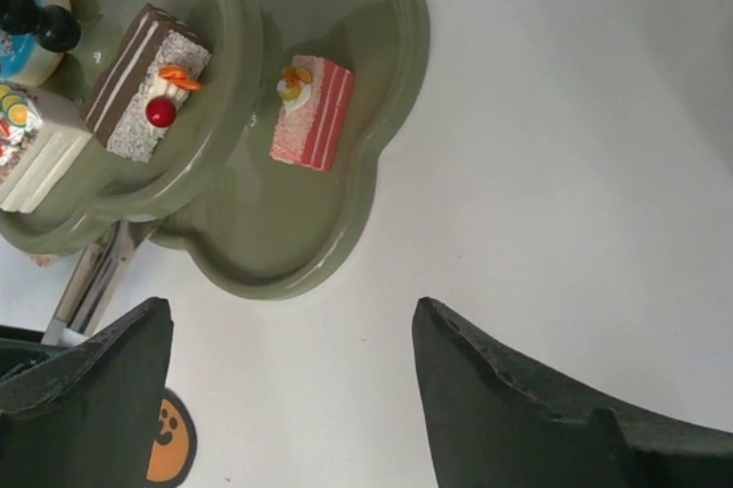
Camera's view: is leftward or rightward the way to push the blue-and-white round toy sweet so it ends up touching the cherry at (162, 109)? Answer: Rightward
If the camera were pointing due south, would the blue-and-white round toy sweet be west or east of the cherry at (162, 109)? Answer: East
